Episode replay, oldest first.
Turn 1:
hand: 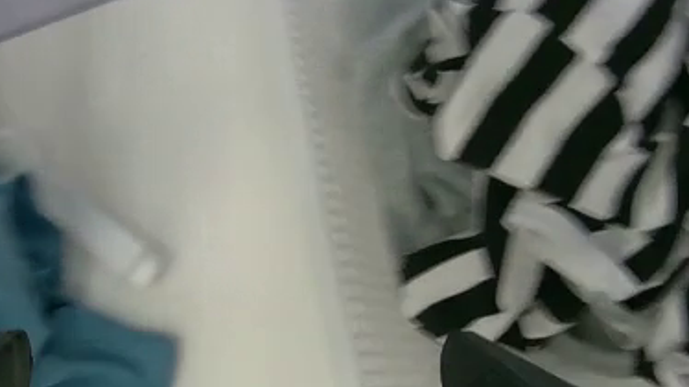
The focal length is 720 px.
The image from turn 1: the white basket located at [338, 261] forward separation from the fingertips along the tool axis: 186 mm
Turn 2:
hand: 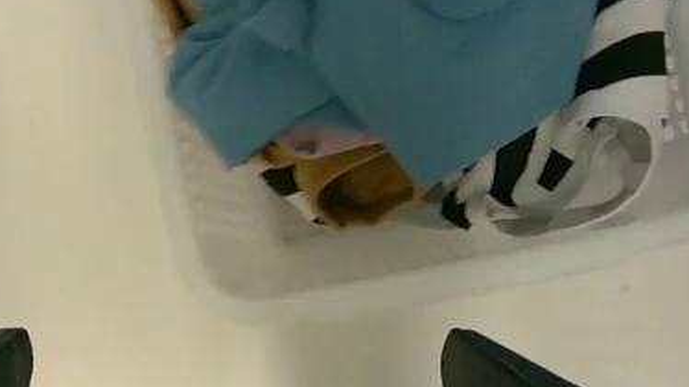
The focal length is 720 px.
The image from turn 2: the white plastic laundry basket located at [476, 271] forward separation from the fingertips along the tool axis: 127 mm
